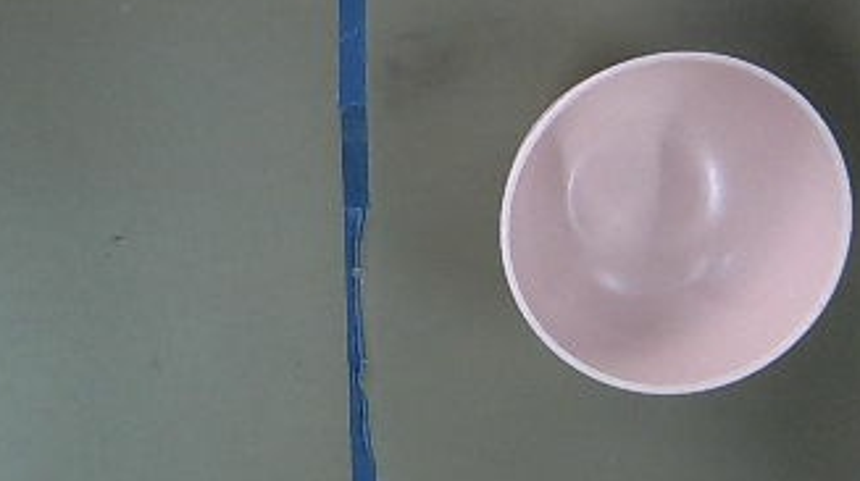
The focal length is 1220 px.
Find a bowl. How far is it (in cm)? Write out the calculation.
Position in the image: (677, 224)
Opposite edges: (675, 53), (675, 392)
Apparent size = 392 − 53 = 339 px
True size ≈ 11.7 cm
Distance from the camera = focal length × true size ÷ apparent size = 1220 × 11.7 ÷ 339 = 42.1 cm
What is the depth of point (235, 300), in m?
0.470
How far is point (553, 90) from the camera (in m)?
0.459
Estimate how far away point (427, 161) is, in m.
0.463
